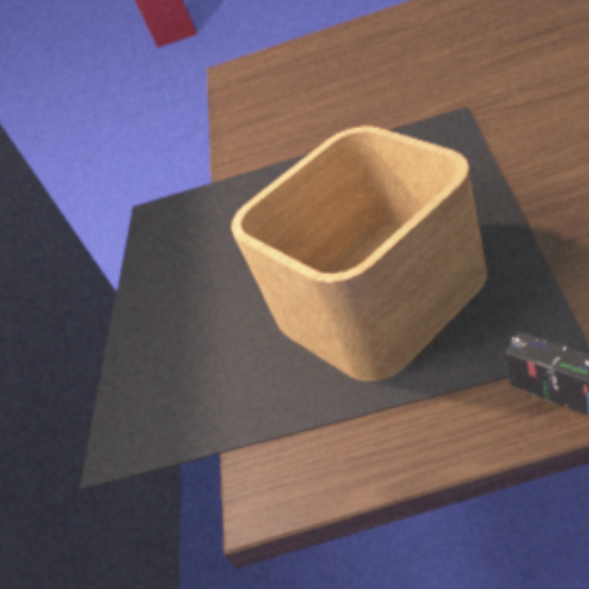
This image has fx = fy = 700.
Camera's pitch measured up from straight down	49 deg
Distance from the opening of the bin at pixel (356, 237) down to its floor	11.1 cm
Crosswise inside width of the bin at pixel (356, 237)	13.8 cm
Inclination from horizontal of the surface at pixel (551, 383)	90 deg
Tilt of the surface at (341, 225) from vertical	0 deg
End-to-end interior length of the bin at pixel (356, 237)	15.4 cm
